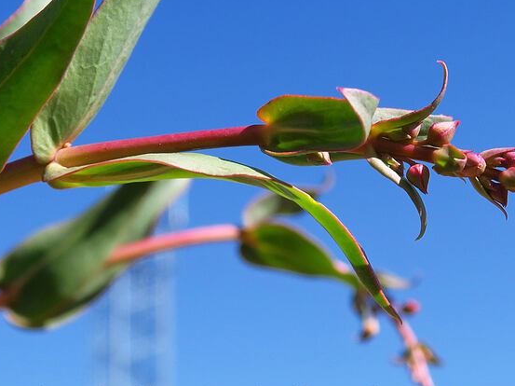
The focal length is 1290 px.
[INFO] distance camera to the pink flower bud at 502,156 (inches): 5.8
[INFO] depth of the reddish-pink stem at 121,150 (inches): 6.2
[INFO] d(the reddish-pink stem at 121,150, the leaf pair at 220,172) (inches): 0.6
